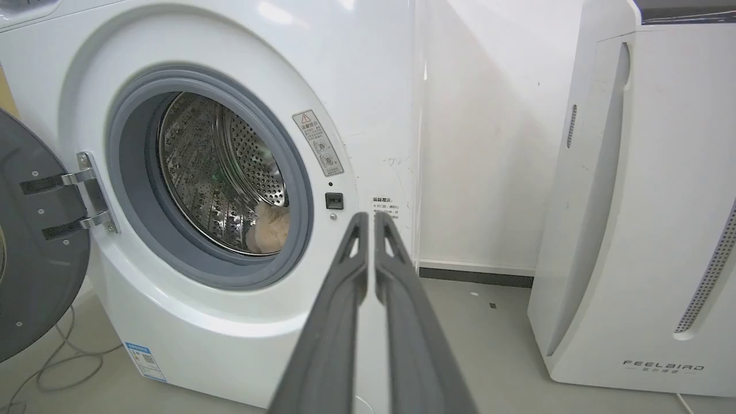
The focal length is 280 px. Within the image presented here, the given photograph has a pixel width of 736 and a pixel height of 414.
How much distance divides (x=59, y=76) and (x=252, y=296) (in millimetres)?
417

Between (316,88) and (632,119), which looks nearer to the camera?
(316,88)

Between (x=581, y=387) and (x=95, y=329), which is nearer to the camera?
(x=581, y=387)

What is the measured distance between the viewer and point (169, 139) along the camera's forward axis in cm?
50.4

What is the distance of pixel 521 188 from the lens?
789 millimetres

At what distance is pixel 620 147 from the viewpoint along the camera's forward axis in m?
0.405

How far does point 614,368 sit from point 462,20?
0.834 m

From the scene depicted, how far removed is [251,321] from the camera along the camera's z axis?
48.3 centimetres

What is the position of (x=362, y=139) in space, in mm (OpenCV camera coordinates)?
(-5, -69, 305)

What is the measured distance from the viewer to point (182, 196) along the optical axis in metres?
0.553

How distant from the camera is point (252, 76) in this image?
325 millimetres

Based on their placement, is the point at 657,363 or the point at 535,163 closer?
the point at 657,363

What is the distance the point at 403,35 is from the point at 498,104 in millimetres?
571

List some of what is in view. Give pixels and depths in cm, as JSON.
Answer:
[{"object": "toy", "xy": [270, 226], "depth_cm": 60.6}]

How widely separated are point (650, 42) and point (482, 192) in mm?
515

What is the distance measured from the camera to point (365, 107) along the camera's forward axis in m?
0.292

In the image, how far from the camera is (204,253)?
0.521m

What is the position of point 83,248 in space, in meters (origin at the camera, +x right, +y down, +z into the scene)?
(-0.466, 0.073, 0.447)
